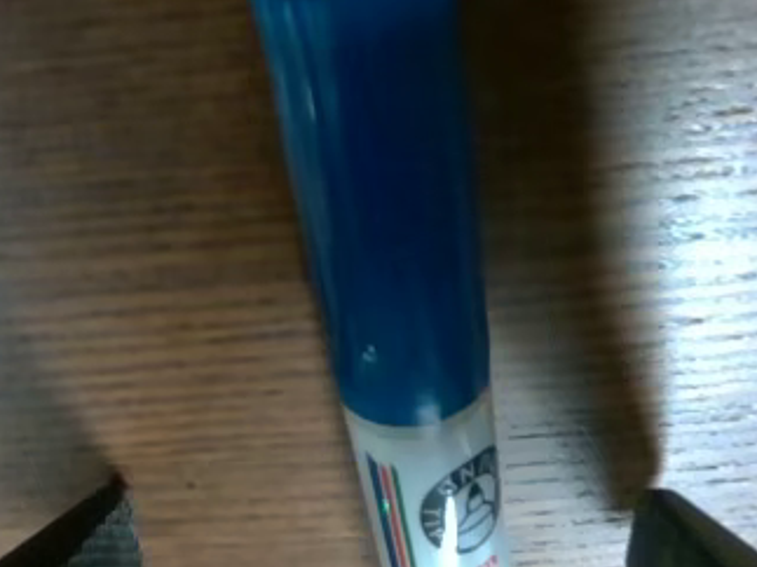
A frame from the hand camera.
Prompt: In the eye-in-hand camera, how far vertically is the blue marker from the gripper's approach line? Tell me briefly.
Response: Looks like 6.4cm up.

